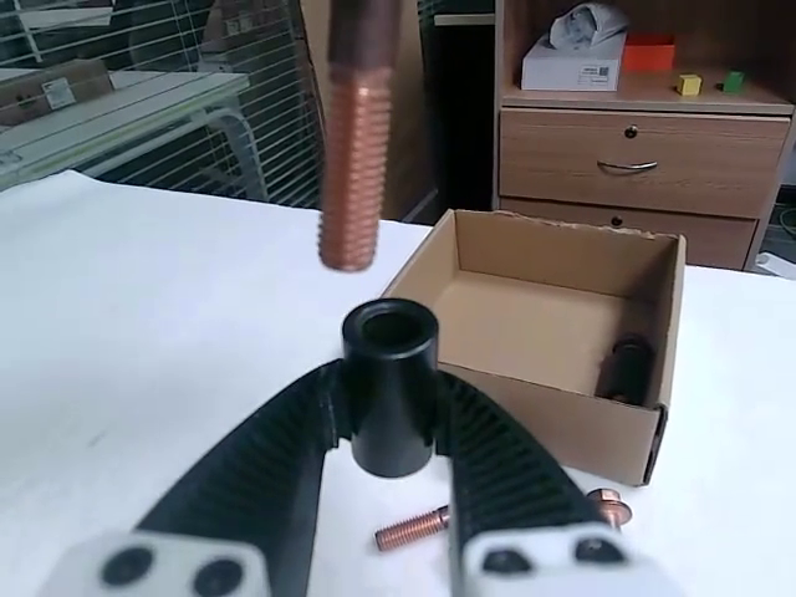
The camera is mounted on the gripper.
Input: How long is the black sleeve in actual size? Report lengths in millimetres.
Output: 42 mm
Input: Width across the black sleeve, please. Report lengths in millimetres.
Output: 21 mm
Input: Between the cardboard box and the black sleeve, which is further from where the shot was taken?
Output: The cardboard box
